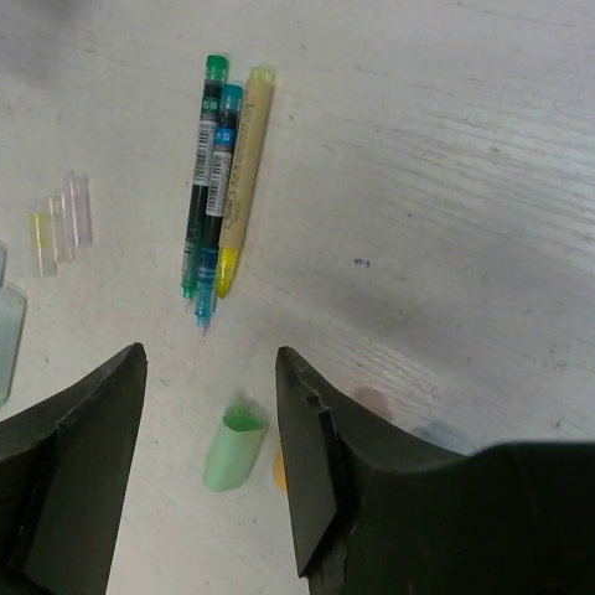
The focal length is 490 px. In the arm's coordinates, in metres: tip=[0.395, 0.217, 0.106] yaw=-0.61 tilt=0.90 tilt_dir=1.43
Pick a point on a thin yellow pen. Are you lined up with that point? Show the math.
Thin yellow pen: at (258, 98)
Spot straight below the gripper: (310, 321)
Offset right in the image ≈ -0.020 m
Offset up in the image ≈ 0.099 m
Image right, in the arm's axes = (cos(yaw), sin(yaw)) = (cos(-0.61), sin(-0.61)) = (0.820, -0.573)
Image up, in the arm's axes = (-sin(yaw), cos(yaw)) = (0.573, 0.820)
Move = offset right · image right + offset up · image up = -0.020 · (0.820, -0.573) + 0.099 · (0.573, 0.820) = (0.040, 0.093) m
New position = tip + move = (0.395, 0.217) + (0.040, 0.093) = (0.435, 0.310) m
Distance to move = √(0.040² + 0.093²) = 0.101 m
Lined up (within 0.02 m)? 0.101 ≥ 0.02, so no
